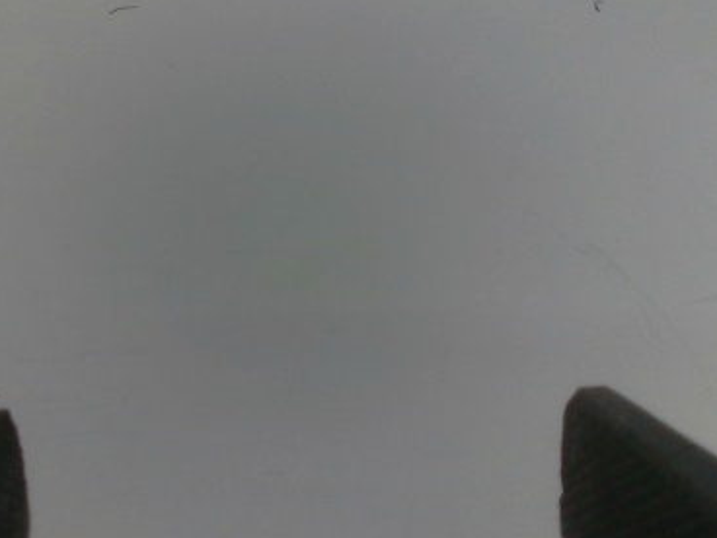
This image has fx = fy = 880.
Q1. Which is at a greater distance from the camera, the spot at (0, 147) or the spot at (341, 287)?
A1. That would be the spot at (0, 147).

Q2. Looking at this photo, what's the depth of the spot at (410, 537)? Roughly is fine.
A2. 24 centimetres.

Q3. How far is the spot at (271, 137) from where the picture was taken? Roughly is fine.
A3. Looks like 38 centimetres.

Q4. In three-dimensional space, how far apart are the spot at (410, 537) and the spot at (250, 193)? Roughly is fine.
A4. Best guess: 16 centimetres.

Q5. Compare the spot at (250, 193) with the spot at (139, 82): which one is closer to the camera?
A5. Looks like the spot at (250, 193).

